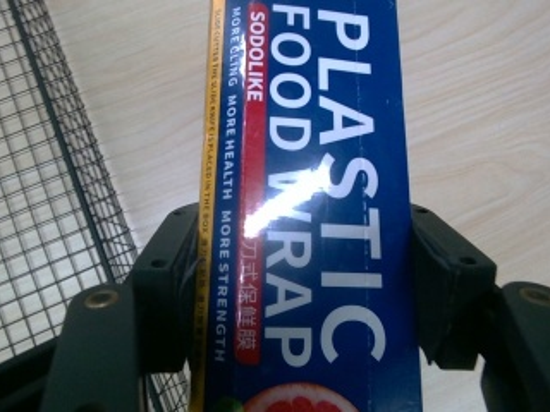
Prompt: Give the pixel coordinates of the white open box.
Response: No white open box in view, so I can't say.

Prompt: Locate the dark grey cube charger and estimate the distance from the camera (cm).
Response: No dark grey cube charger in view, so I can't say.

Prompt: Which of these two is further from the camera: the box @ x=310, y=172, the spot at pixel x=43, y=217? Tell me briefly.
Response: It would be the spot at pixel x=43, y=217.

